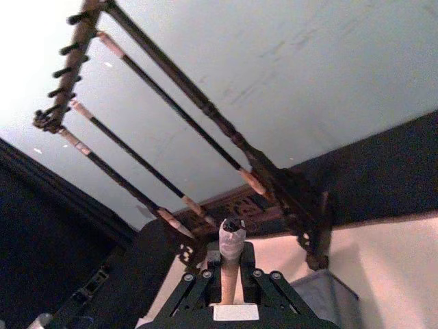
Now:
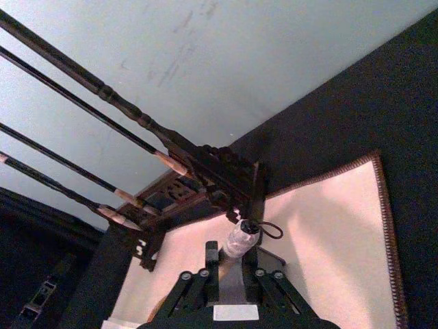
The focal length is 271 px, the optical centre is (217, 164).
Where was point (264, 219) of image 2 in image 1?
[331, 249]
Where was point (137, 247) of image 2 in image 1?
[185, 253]
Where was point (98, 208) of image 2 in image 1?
[158, 210]
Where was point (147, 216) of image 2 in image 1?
[202, 226]
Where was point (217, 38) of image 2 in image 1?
[302, 67]
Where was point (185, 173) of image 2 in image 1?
[262, 192]
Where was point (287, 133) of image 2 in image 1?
[357, 167]
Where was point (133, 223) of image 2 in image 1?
[186, 230]
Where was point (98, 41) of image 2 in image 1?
[186, 56]
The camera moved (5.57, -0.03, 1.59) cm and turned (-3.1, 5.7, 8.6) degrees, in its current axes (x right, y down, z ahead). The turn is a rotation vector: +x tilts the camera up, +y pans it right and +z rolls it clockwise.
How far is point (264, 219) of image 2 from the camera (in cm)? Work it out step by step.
In image 1: (331, 249)
Lens distortion: small
Corrected for the turn = (331, 249) rotated by (3.1, -5.7, -8.6) degrees = (309, 215)
Parallax in x = 309 - 264 = 45 px
Pixels from centre = 309 - 217 = 92 px
Depth = (focal length * move right - pixels from centre * move ahead) / parallax = (271 * 5.57 - 92 * 1.59) / 45 = (1509.47 - 146.28) / 45 = 1363.19 / 45 = 30.3 cm
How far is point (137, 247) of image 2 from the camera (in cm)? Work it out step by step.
In image 1: (185, 253)
Lens distortion: small
Corrected for the turn = (185, 253) rotated by (3.1, -5.7, -8.6) degrees = (171, 244)
Parallax in x = 171 - 137 = 34 px
Pixels from centre = 171 - 217 = -46 px
Depth = (focal length * move right - pixels from centre * move ahead) / parallax = (271 * 5.57 - (-46) * 1.59) / 34 = (1509.47 - (-73.14)) / 34 = 1582.61 / 34 = 46.5 cm
